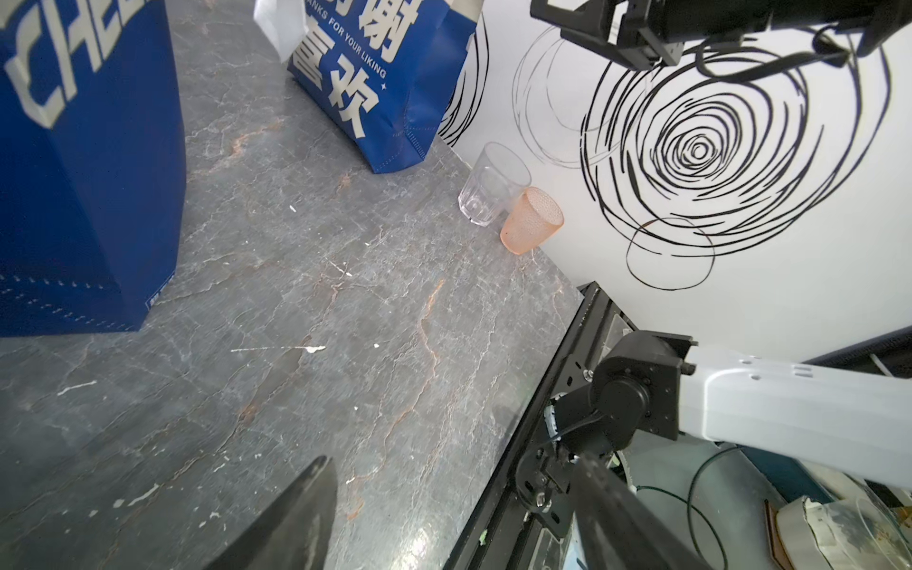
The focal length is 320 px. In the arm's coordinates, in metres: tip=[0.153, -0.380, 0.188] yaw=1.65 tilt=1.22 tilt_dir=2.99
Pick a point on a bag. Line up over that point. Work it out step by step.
Bag: at (378, 58)
Spot straight below the gripper: (311, 523)
Gap right in the image ≈ -0.060 m, ignoring height (the point only appears right of the landing spot because of the viewpoint)
Gap up in the image ≈ 0.387 m
Image right, in the arm's axes = (cos(yaw), sin(yaw)) = (cos(1.65), sin(1.65)) = (-0.079, 0.997)
Image up, in the arm's axes = (-sin(yaw), cos(yaw)) = (-0.997, -0.079)
Move = gap right × image right + gap up × image up = -0.060 × (-0.079, 0.997) + 0.387 × (-0.997, -0.079) = (-0.381, -0.090) m
Target = tip + move = (0.153, -0.380) + (-0.381, -0.090) = (-0.228, -0.470) m
Length of the move = √((-0.381)² + (-0.090)²) = 0.391 m
Lined up already (within 0.02 m)? 0.391 ≥ 0.02, so no
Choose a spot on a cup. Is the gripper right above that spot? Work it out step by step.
Cup: at (536, 216)
Spot straight below the gripper: (311, 523)
Gap right in the image ≈ 0.197 m
Gap up in the image ≈ 0.331 m
Image right, in the arm's axes = (cos(yaw), sin(yaw)) = (cos(1.65), sin(1.65)) = (-0.079, 0.997)
Image up, in the arm's axes = (-sin(yaw), cos(yaw)) = (-0.997, -0.079)
Move = gap right × image right + gap up × image up = 0.197 × (-0.079, 0.997) + 0.331 × (-0.997, -0.079) = (-0.346, 0.170) m
Target = tip + move = (0.153, -0.380) + (-0.346, 0.170) = (-0.193, -0.210) m
Length of the move = √((-0.346)² + 0.170²) = 0.386 m
Lined up (within 0.02 m)? 0.386 ≥ 0.02, so no
